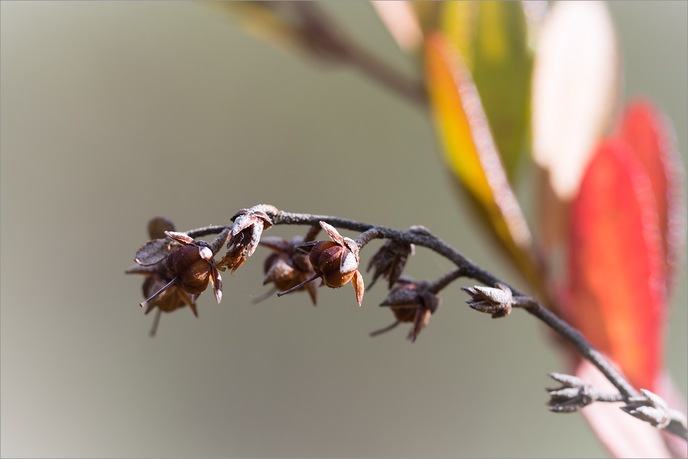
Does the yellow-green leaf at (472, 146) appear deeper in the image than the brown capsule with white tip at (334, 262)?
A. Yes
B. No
A. Yes
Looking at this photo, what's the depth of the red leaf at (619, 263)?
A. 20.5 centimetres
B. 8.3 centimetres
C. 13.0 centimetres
B. 8.3 centimetres
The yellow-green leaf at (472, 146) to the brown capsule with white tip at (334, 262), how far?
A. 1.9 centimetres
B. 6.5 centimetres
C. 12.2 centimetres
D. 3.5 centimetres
D. 3.5 centimetres
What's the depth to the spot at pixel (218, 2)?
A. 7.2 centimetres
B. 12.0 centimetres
B. 12.0 centimetres
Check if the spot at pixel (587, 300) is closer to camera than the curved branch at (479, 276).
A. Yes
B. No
B. No
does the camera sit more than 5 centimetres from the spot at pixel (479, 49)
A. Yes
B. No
A. Yes
